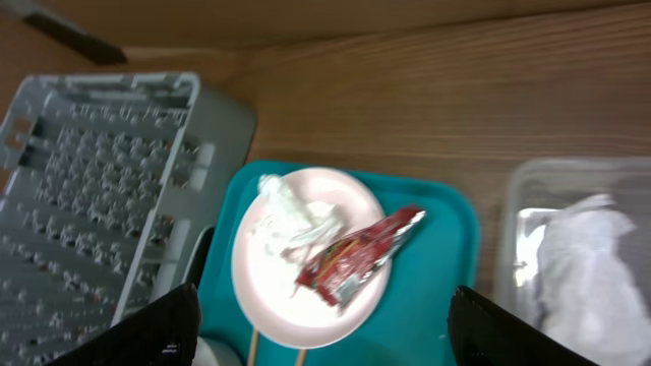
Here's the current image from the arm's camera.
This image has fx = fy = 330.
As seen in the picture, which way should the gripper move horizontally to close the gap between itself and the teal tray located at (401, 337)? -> right
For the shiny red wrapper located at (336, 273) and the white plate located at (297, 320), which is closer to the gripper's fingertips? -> shiny red wrapper
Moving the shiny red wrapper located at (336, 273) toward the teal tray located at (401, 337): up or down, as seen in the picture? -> down
